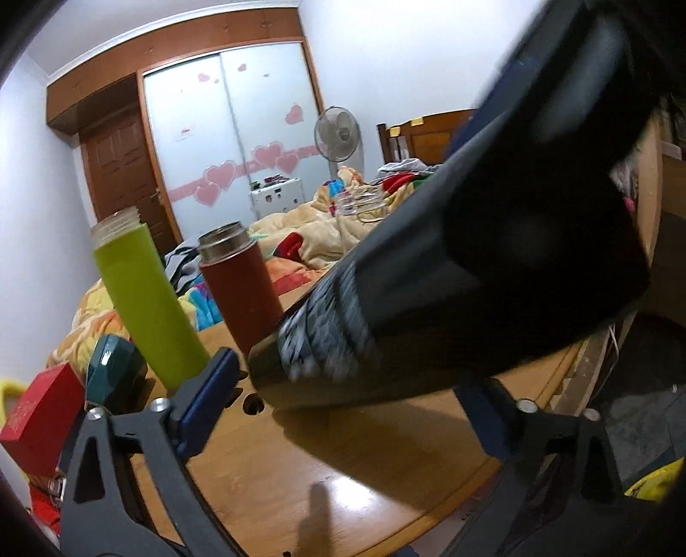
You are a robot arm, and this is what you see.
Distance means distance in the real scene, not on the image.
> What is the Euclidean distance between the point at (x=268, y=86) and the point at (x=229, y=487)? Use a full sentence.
The direct distance between the point at (x=268, y=86) and the point at (x=229, y=487) works out to 2.51 m.
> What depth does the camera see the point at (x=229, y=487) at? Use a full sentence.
The image puts the point at (x=229, y=487) at a depth of 0.12 m.
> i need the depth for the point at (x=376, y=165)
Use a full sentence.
The point at (x=376, y=165) appears at a camera distance of 1.85 m.
